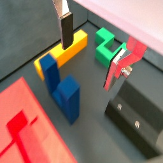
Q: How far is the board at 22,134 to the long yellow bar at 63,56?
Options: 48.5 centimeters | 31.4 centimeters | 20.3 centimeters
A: 20.3 centimeters
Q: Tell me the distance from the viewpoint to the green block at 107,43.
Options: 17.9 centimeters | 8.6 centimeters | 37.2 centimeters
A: 37.2 centimeters
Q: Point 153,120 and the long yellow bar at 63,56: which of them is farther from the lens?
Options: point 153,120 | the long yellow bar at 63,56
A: the long yellow bar at 63,56
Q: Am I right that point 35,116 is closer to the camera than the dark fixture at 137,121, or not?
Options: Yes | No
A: Yes
